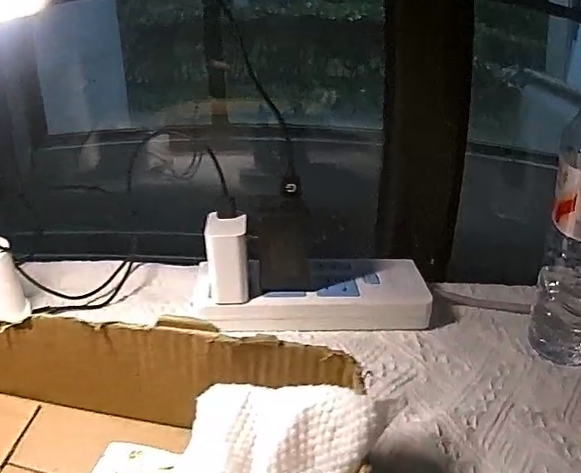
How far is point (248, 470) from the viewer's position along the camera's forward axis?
21.4 cm

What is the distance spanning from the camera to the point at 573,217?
327mm

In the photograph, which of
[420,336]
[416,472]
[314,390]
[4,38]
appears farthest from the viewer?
[4,38]

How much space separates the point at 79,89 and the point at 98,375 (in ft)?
1.067

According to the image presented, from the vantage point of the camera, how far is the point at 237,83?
50.4cm

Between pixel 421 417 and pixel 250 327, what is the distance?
0.480 ft

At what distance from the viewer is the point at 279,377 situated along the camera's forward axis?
0.882ft

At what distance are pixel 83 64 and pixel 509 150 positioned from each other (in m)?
0.442

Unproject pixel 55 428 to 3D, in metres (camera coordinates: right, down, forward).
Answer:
(-0.146, 0.117, 0.280)

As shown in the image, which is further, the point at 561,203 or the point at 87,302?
the point at 87,302

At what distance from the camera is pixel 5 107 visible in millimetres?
459

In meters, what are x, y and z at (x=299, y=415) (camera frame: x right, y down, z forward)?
(0.005, 0.078, 0.218)

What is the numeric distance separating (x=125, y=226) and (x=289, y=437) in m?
0.370

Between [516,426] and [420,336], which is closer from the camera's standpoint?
[516,426]

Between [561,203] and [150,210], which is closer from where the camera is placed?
[561,203]

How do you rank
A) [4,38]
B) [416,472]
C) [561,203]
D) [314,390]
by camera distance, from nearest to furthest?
[314,390] → [416,472] → [561,203] → [4,38]

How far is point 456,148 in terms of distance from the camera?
469mm

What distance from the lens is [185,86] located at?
1.637 ft

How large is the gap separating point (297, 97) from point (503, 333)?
0.295 m

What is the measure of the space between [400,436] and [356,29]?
0.377 metres

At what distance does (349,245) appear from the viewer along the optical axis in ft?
1.854

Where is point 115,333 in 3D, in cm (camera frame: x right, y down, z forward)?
(-9.8, 5.3, 27.4)

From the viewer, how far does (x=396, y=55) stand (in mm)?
458
